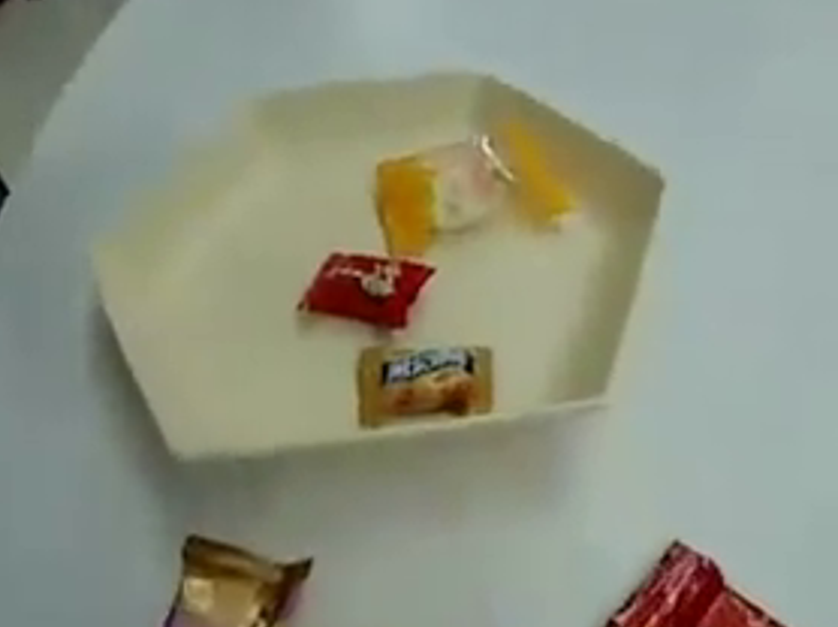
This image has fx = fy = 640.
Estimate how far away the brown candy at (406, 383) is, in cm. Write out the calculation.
Actual size ≈ 4.2 cm
Endpoints: (358, 390), (493, 372)
Apparent size = √((493 - 358)² + (390 - 372)²) = 136 px
Distance = focal length · actual size / apparent size = 640 · 4.2 / 136 = 19.8 cm
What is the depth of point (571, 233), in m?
0.248
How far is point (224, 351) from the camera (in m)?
0.210
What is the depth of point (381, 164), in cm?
25.4
